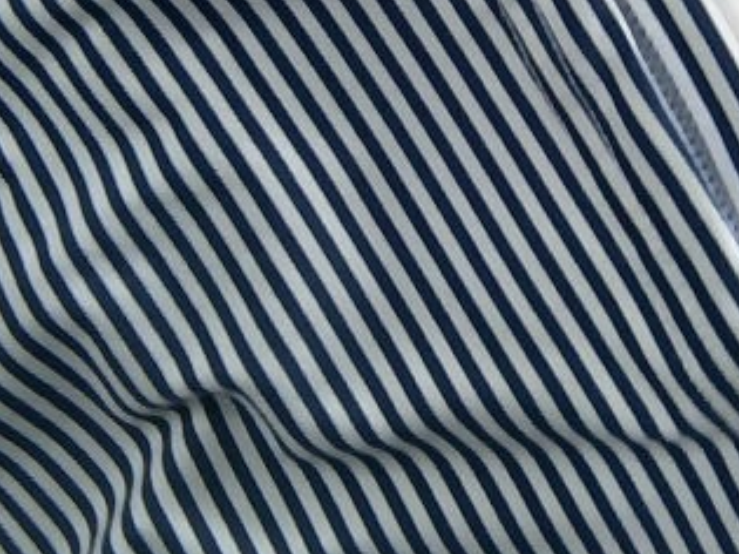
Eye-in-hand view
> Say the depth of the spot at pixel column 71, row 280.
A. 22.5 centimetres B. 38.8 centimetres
A
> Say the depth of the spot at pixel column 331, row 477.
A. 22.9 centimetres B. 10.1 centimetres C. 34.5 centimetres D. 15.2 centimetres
A
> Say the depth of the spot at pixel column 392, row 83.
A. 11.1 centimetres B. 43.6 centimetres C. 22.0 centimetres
C
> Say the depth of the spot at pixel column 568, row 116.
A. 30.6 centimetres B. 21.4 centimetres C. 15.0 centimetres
B
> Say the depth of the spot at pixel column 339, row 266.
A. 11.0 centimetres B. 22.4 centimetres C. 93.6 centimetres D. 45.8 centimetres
B
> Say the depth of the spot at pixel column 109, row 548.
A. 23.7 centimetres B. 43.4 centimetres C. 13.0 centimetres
A
